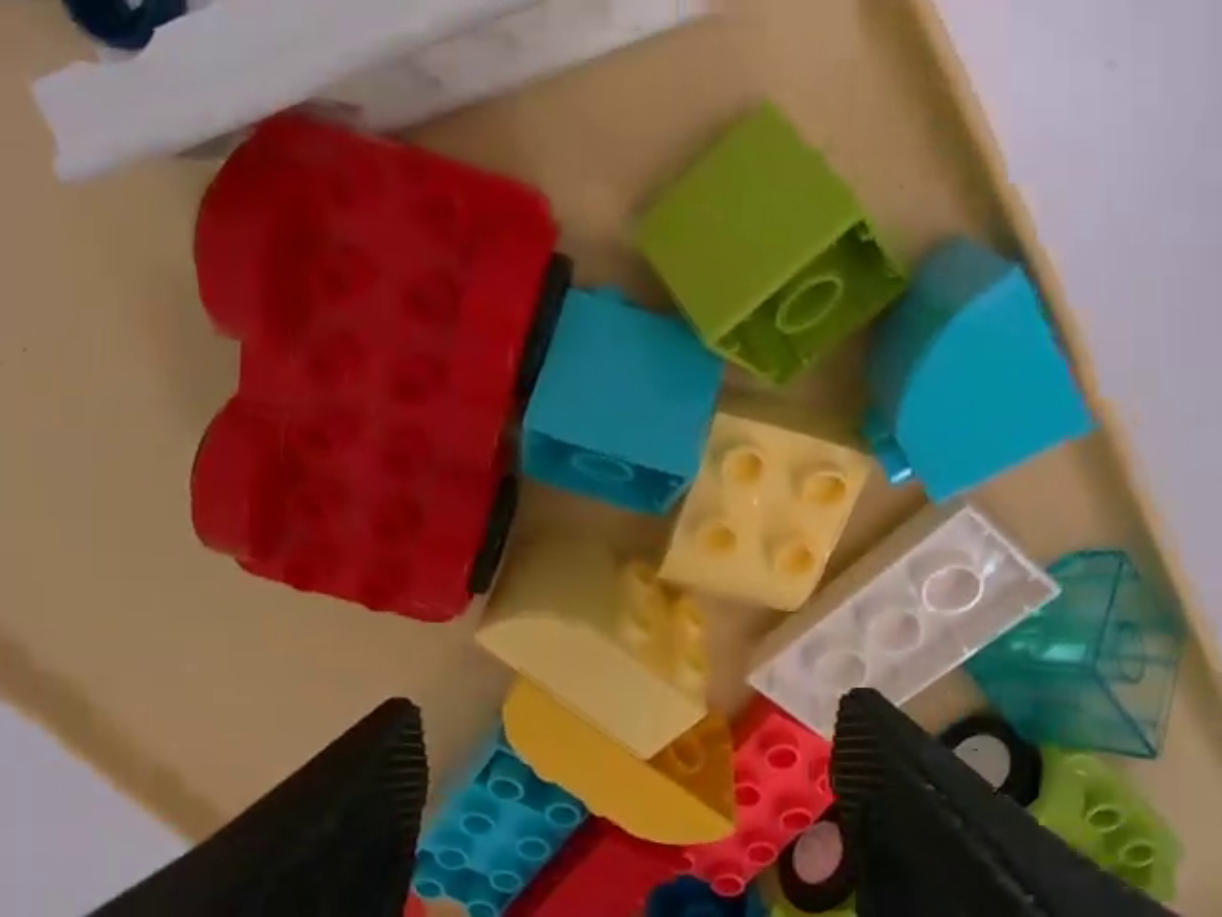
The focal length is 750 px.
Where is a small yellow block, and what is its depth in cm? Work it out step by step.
Location: (673, 797)
Endpoints: (512, 746), (731, 787)
Span in the image = sqrt((731 - 512)^2 + (787 - 746)^2) = 223 px
Physical span: about 5.4 cm
Depth = focal length * physical span / span in the image = 750 * 5.4 / 223 = 18.2 cm
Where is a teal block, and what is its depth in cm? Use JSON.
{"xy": [974, 386], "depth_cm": 12.2}
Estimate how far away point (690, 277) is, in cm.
12.7
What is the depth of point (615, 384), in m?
0.13
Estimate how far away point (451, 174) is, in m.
0.12
